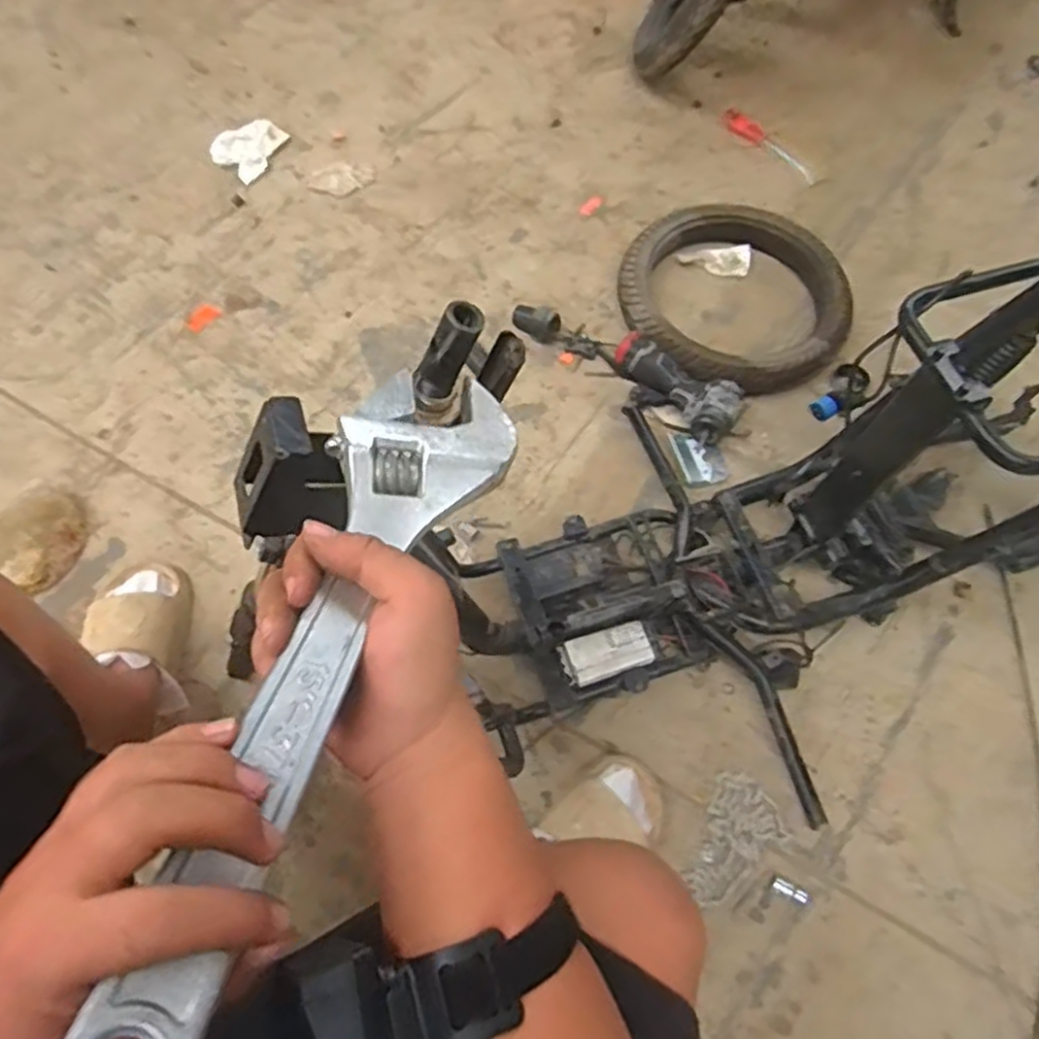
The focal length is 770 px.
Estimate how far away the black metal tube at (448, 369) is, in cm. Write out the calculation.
Endpoints: (464, 301), (427, 422)
Physical span ≈ 7.5 cm
Span in the image = √((464 - 427)² + (422 - 301)²) = 127 px
Depth = focal length · physical span / span in the image = 770 · 7.5 / 127 = 45.5 cm
